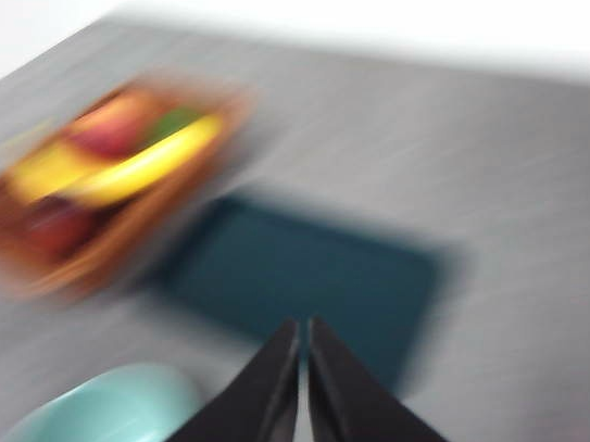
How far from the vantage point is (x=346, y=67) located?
709 millimetres

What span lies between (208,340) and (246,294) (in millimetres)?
53

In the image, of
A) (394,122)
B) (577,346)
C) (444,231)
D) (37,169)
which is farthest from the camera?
(394,122)

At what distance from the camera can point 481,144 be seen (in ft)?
1.847

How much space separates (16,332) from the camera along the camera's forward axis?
0.454m

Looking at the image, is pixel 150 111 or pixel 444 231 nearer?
pixel 444 231

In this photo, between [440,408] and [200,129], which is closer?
[440,408]

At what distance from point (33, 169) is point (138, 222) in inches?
5.40

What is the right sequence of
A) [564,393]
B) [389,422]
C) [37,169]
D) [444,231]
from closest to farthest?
[389,422] < [564,393] < [444,231] < [37,169]

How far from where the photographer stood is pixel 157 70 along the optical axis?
77.3cm

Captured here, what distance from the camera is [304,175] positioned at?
1.841ft

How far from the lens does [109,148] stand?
543mm

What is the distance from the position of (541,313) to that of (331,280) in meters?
0.177

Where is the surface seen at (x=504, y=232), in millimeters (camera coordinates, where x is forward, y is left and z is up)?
(470, -201, -11)

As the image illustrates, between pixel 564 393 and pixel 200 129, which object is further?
pixel 200 129

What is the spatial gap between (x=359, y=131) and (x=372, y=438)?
1.835 ft

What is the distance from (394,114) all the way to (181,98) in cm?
26.7

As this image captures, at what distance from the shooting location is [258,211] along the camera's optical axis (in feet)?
1.723

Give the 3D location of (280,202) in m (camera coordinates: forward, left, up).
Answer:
(0.532, 0.015, 0.020)

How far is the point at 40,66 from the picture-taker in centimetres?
83.5

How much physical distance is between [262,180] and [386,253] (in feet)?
0.580

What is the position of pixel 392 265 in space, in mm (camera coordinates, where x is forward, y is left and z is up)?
(453, -91, -41)

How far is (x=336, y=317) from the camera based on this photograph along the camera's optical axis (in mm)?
422
